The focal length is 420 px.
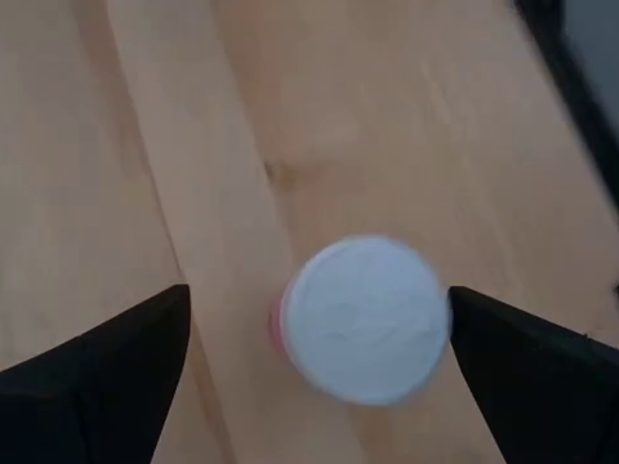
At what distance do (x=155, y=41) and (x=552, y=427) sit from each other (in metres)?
0.207

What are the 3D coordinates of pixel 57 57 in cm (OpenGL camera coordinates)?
(-11.6, 8.0, -18.5)

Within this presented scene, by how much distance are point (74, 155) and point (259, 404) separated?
132 mm

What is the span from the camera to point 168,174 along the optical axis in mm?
180

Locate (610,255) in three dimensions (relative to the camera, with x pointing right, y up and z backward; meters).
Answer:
(0.143, -0.011, -0.205)

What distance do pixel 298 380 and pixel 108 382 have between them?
0.116m

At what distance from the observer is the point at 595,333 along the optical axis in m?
0.195

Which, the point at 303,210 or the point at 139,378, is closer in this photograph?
the point at 139,378

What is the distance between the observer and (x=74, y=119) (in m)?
0.179

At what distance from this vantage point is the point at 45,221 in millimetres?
168

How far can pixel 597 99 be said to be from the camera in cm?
22.3

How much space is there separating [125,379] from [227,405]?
10.4 cm

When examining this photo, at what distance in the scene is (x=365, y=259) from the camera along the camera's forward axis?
0.106 m

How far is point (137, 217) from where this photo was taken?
174 mm

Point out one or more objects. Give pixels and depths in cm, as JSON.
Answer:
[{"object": "white-capped bottle", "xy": [364, 320], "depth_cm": 10.2}]

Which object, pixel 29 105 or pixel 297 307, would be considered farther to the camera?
pixel 29 105

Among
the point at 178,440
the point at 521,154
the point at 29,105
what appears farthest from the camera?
the point at 521,154

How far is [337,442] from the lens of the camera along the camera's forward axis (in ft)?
0.548
